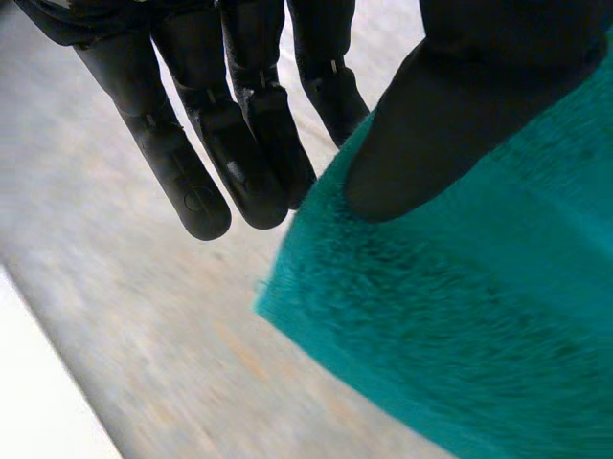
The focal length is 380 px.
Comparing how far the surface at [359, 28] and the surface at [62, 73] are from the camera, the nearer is the surface at [359, 28].
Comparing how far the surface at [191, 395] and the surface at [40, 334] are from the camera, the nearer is the surface at [191, 395].
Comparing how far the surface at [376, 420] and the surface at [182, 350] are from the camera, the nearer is the surface at [376, 420].
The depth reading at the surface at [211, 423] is 525 mm.
